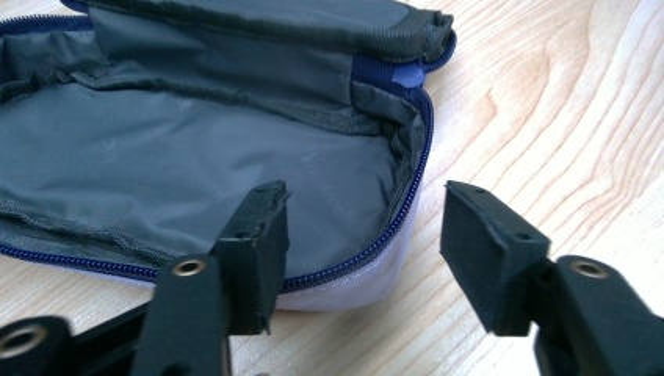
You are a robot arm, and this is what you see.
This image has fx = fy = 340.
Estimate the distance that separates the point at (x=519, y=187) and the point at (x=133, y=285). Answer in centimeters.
17.9cm

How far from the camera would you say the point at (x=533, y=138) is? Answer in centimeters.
17.1cm

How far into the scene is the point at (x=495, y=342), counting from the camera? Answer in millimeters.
128mm

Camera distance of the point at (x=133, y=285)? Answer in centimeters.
14.5cm

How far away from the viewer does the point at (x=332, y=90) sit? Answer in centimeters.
16.4cm

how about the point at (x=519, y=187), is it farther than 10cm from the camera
Yes

